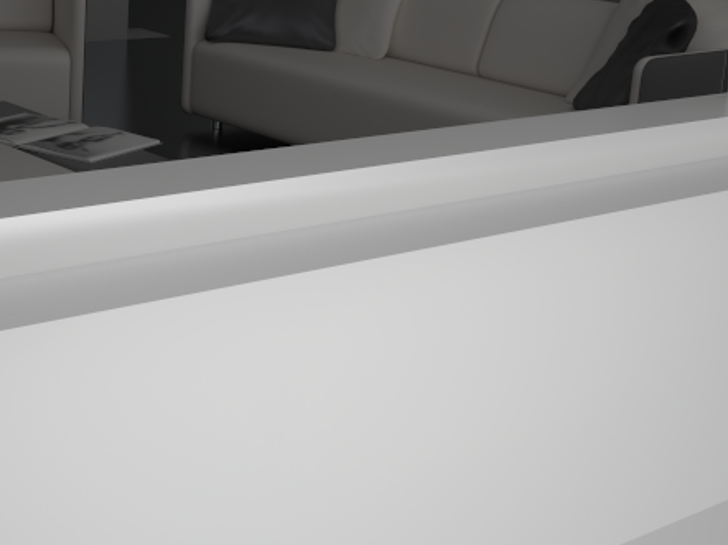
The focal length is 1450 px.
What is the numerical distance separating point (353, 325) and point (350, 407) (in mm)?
134

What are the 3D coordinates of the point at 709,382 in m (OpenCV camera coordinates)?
(0.67, 0.21, 2.93)

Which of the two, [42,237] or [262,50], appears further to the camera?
[262,50]

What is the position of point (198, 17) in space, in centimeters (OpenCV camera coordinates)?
(-69, -106, 594)

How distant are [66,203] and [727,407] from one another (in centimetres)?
191

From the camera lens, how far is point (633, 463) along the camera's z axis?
9.26ft

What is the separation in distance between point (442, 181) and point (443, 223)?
9 cm

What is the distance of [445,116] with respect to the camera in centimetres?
503

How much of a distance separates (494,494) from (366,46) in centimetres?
357

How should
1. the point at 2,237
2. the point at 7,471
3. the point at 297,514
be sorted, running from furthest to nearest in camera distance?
the point at 297,514 → the point at 7,471 → the point at 2,237

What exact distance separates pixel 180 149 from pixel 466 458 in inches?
135

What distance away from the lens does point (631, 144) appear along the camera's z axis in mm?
2001

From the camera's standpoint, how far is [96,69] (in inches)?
282

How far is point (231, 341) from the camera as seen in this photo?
2.03 metres

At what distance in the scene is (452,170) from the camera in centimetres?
177

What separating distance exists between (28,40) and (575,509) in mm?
3610

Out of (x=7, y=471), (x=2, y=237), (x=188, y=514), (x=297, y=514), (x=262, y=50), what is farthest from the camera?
(x=262, y=50)

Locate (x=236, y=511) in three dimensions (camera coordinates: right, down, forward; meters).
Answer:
(-0.19, 0.35, 2.13)

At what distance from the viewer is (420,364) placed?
232cm

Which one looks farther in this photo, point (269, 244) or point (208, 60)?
point (208, 60)

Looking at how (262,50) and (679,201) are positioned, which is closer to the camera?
(679,201)

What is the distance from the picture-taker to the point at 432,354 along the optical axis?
2336 millimetres

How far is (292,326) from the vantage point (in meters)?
2.10
